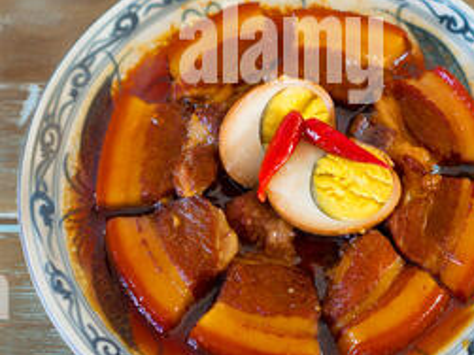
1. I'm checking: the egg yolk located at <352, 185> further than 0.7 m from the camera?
no
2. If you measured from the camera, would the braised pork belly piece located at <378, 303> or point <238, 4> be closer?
the braised pork belly piece located at <378, 303>
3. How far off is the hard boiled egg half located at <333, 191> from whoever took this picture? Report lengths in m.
0.389 m
